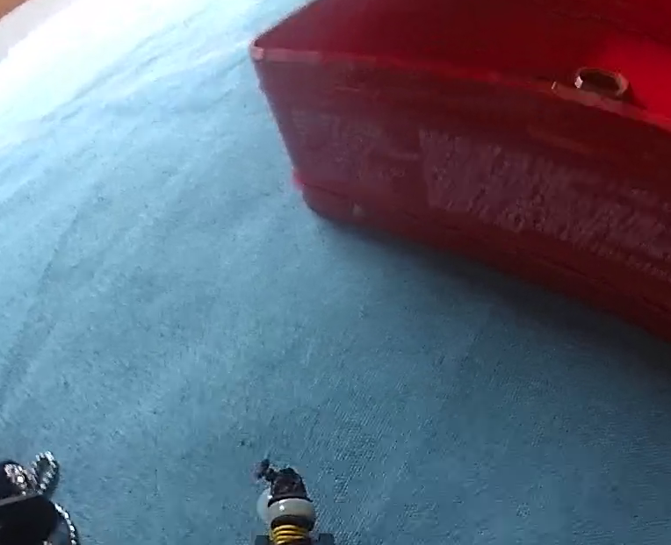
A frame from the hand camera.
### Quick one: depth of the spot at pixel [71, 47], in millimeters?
Somewhere near 488 millimeters.

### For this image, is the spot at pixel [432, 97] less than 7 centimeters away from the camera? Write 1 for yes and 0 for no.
0

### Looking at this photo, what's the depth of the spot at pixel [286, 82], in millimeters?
Depth: 158 millimeters.

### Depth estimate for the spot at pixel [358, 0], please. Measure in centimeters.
About 20.1 centimeters.

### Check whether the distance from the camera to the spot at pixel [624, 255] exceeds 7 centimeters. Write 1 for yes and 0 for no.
1

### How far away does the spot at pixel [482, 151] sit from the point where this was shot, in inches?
Around 5.4 inches.

